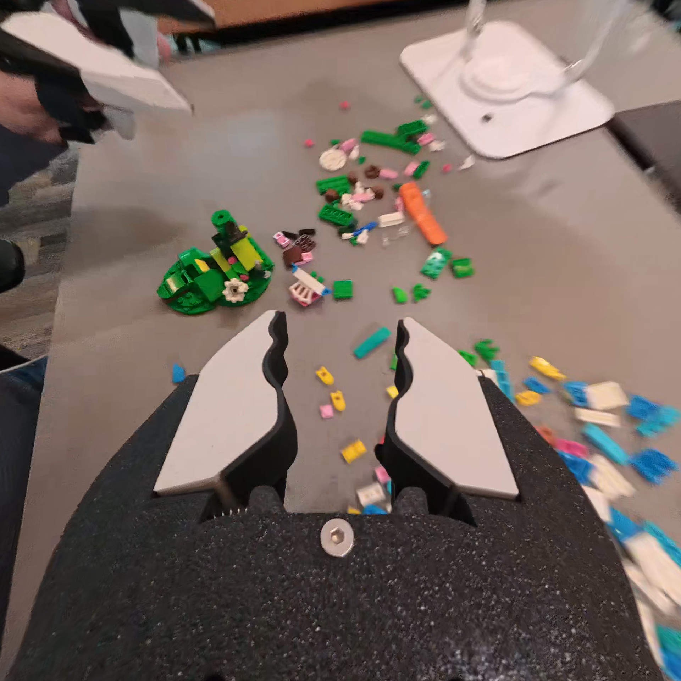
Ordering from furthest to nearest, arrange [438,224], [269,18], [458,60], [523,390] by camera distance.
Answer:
[269,18]
[458,60]
[438,224]
[523,390]

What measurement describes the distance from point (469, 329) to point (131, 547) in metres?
0.240

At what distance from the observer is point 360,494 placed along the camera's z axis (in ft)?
0.629

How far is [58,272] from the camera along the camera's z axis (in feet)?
3.779

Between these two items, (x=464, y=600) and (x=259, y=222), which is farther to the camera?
(x=259, y=222)

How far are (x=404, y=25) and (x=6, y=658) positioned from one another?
2.412ft

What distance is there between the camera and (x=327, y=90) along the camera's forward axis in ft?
1.171

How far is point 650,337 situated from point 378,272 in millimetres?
222

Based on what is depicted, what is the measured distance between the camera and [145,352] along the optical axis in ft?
0.790

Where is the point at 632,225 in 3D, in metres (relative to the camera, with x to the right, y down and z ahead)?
(0.272, -0.108, 0.266)

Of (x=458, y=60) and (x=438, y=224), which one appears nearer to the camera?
(x=438, y=224)

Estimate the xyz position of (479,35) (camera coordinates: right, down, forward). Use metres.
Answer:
(0.182, -0.398, 0.373)

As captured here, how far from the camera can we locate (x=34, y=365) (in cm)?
38.4

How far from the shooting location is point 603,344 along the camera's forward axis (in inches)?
8.93

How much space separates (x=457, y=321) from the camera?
240 millimetres

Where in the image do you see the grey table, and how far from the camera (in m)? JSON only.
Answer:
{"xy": [166, 177], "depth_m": 0.314}

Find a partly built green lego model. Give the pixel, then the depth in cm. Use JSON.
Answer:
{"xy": [217, 271], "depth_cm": 25.2}

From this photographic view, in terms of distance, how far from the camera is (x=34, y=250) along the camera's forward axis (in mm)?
1199

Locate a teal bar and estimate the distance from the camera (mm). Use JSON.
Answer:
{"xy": [371, 342], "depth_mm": 229}

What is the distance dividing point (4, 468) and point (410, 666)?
0.392 metres
